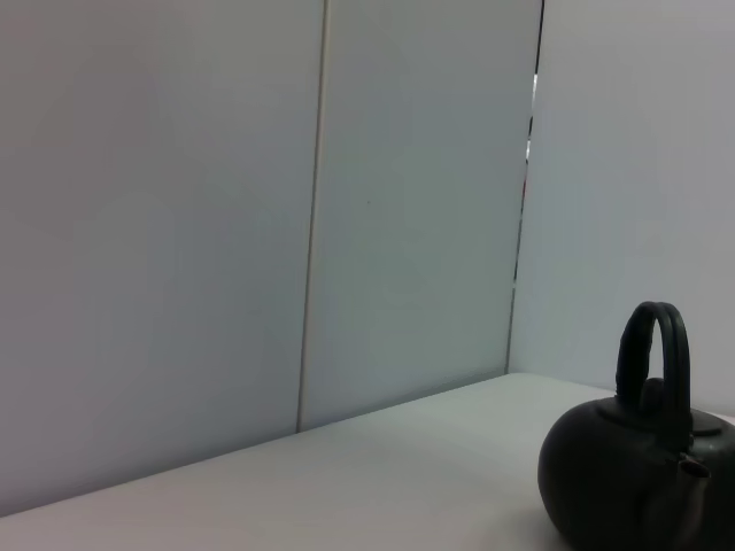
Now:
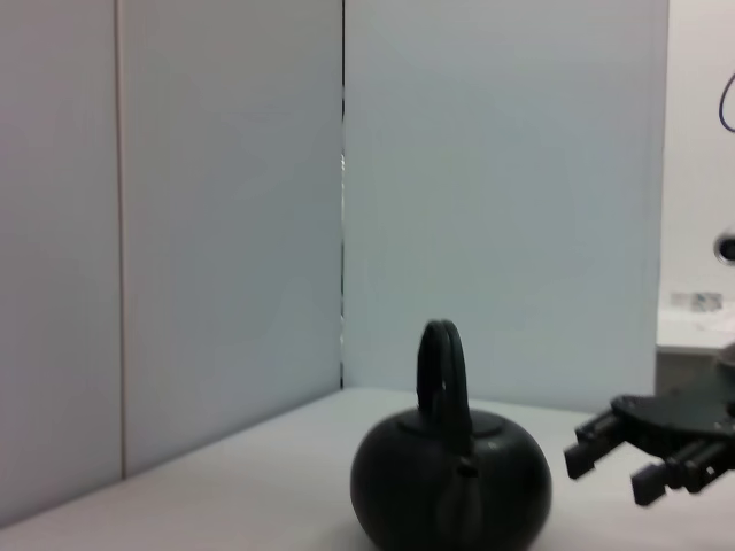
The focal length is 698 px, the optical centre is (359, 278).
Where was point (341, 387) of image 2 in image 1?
[506, 371]
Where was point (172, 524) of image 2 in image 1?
[347, 481]
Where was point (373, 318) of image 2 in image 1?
[548, 303]
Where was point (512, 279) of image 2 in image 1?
[716, 273]
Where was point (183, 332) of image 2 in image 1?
[362, 295]
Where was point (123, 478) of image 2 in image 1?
[297, 431]
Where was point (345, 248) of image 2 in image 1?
[523, 227]
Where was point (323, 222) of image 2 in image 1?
[504, 197]
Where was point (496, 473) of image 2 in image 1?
[717, 478]
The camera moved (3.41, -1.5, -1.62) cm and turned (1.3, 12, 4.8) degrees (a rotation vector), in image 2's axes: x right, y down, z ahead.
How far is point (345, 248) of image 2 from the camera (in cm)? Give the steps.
Match in image 1: (523, 227)
Lens distortion: small
With the camera's turn undone = (523, 227) rotated by (-1.3, -12, -4.8) degrees = (370, 237)
Parallax in x = 370 − 345 = 25 px
Pixels from centre = 370 − 359 = 11 px
Depth = (focal length × move right − pixels from centre × move ahead) / parallax = (698 × 3.41 − 11 × (-1.62)) / 25 = (2380.18 − (-17.82)) / 25 = 2398 / 25 = 95.9 cm
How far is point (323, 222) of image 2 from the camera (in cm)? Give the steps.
Match in image 1: (504, 197)
Lens distortion: small
With the camera's turn undone = (504, 197) rotated by (-1.3, -12, -4.8) degrees = (349, 209)
Parallax in x = 349 − 323 = 26 px
Pixels from centre = 349 − 359 = -10 px
Depth = (focal length × move right − pixels from centre × move ahead) / parallax = (698 × 3.41 − (-10) × (-1.62)) / 26 = (2380.18 − 16.2) / 26 = 2363.98 / 26 = 90.9 cm
